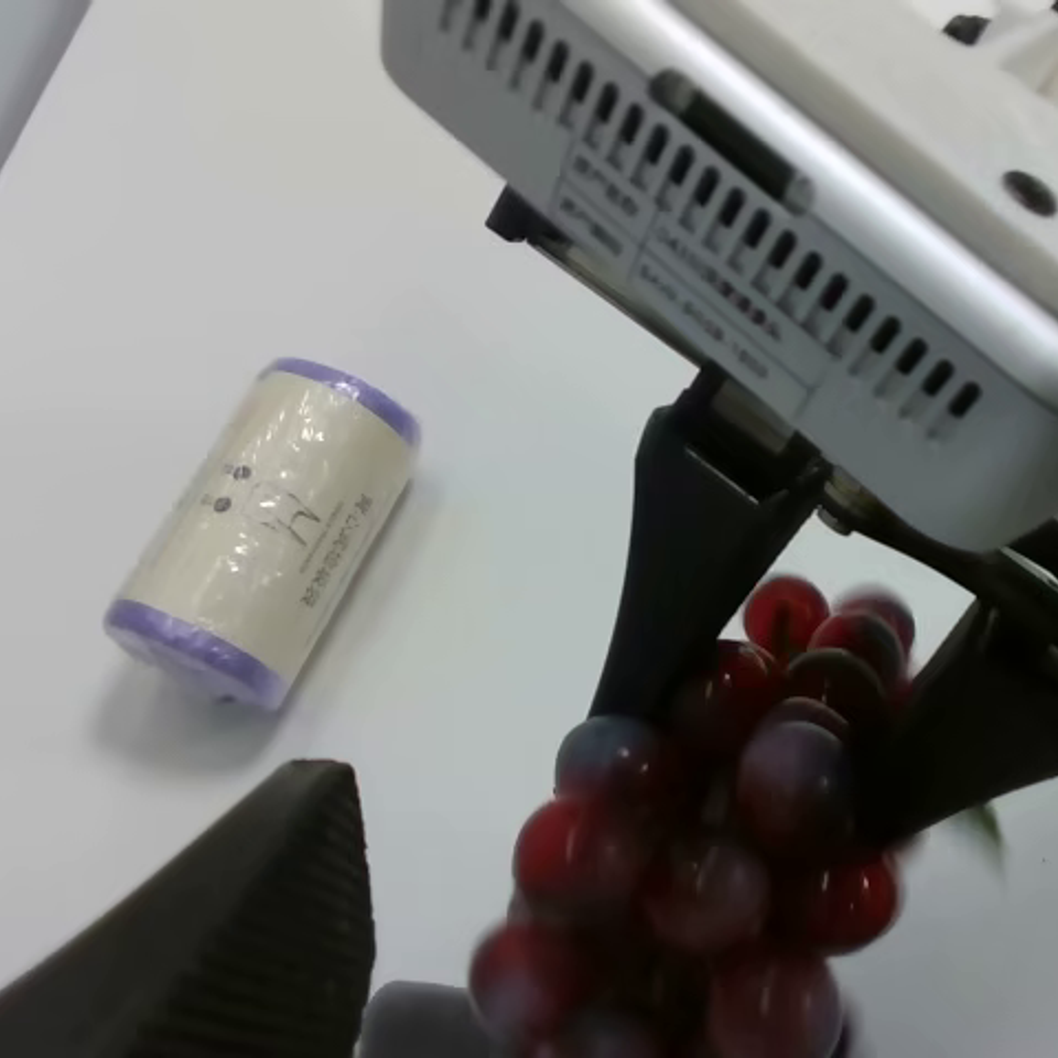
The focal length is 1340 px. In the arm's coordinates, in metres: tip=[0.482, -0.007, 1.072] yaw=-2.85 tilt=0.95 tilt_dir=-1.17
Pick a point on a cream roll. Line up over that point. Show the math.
Cream roll: at (263, 530)
Where the gripper would land: (828, 1025)
Error right in the picture ≈ -0.194 m
Error up in the picture ≈ 0.200 m
Picture right, in the arm's axes = (cos(yaw), sin(yaw)) = (cos(-2.85), sin(-2.85)) = (-0.958, -0.287)
Picture up, in the arm's axes = (-sin(yaw), cos(yaw)) = (0.287, -0.958)
Move = error right * picture right + error up * picture up = -0.194 * (-0.958, -0.287) + 0.200 * (0.287, -0.958) = (0.243, -0.136) m
Goal = tip + move = (0.482, -0.007) + (0.243, -0.136) = (0.725, -0.143) m
Length of the move = sqrt(0.243^2 + (-0.136)^2) = 0.278 m
Lined up already (within 0.02 m)? 0.278 >= 0.02, so no
